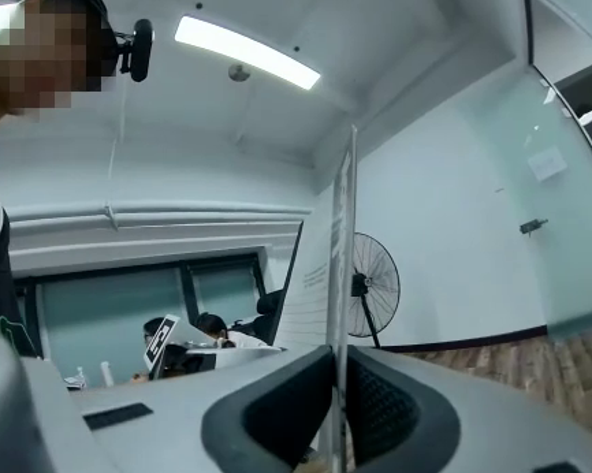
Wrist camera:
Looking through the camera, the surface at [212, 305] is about 2.23 m away.
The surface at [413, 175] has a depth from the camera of 1.93 m.
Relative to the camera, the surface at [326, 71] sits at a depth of 2.08 m.
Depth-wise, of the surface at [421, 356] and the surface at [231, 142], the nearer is the surface at [421, 356].
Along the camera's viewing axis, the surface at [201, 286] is 2.24 m out.
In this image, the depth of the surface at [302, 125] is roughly 2.76 m.
